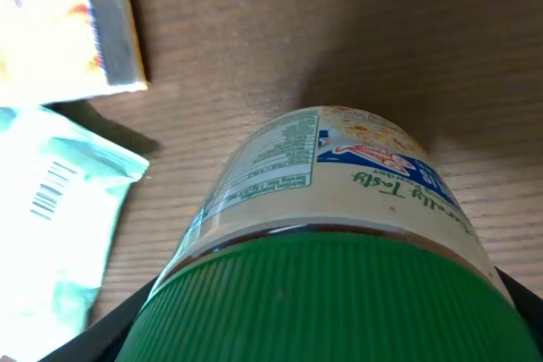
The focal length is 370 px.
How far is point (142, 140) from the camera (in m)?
0.16
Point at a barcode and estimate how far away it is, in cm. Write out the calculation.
Pixel: (59, 175)
Opposite edges: (38, 216), (65, 166)
Size in pixels = sqrt((65 - 38)**2 + (216 - 166)**2) = 57 px
True size ~ 2.3 cm
Distance from the camera = focal length * true size / size in pixels = 370 * 2.3 / 57 = 14.9 cm
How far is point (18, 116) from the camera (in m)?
0.15
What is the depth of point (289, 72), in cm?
14.4
